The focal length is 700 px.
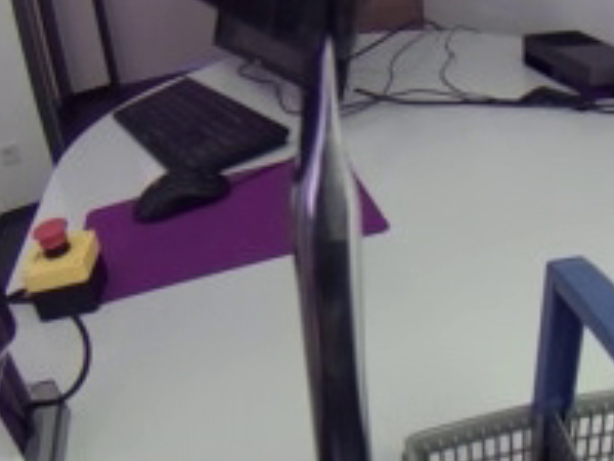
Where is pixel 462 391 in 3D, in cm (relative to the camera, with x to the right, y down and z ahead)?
(11.5, 12.0, 50.2)

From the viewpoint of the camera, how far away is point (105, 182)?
100.3cm

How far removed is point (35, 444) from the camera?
471 millimetres

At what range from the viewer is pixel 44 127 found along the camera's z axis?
9.294 feet

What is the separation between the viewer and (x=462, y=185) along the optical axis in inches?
31.83

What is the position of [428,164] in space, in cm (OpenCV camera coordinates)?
(15.1, -8.5, 87.3)

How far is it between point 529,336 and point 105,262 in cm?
47.9

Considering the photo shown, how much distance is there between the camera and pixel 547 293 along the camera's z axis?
27.4cm

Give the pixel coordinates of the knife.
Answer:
[336, 416]

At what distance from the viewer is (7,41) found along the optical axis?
8.610 feet

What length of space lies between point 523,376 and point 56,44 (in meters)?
4.359

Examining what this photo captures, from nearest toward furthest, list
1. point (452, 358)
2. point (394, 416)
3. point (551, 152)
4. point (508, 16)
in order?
1. point (394, 416)
2. point (452, 358)
3. point (551, 152)
4. point (508, 16)

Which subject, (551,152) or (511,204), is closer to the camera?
(511,204)

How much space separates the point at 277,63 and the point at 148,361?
0.678 meters

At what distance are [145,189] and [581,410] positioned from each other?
0.668 meters

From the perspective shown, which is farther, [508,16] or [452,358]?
[508,16]

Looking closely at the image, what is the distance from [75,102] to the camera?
4.253 meters

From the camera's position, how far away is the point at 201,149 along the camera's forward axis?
3.256 ft
